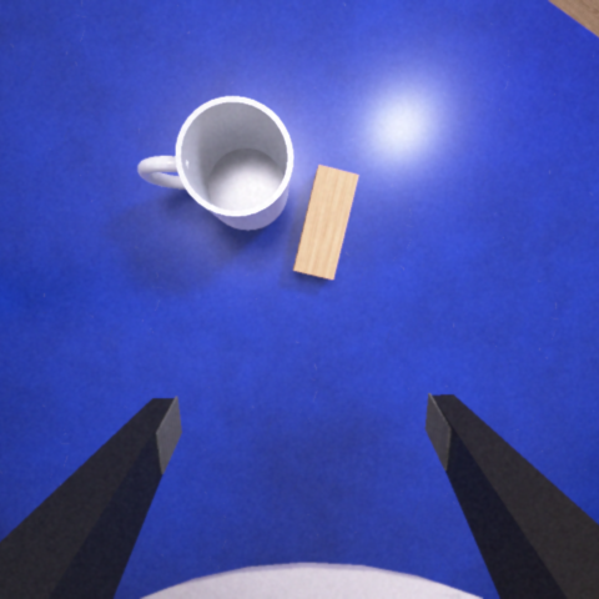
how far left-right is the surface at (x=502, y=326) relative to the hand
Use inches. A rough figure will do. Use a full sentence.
To line the gripper up with the surface at (x=502, y=326), it needs to move 7 in right.
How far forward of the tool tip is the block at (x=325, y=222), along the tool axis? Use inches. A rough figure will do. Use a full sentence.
Along the tool axis, the block at (x=325, y=222) sits beyond the tool tip by 9 in.
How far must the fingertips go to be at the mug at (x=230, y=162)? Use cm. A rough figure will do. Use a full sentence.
The Euclidean distance from the gripper fingertips to the mug at (x=230, y=162) is 28 cm.
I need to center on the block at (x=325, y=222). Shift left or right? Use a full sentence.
To reach the block at (x=325, y=222), the hand has to go right.
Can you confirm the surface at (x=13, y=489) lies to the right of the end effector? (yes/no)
no
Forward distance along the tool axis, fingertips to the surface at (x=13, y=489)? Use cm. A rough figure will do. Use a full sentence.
The remaining forward travel before the fingers are even with the surface at (x=13, y=489) is 19 cm.
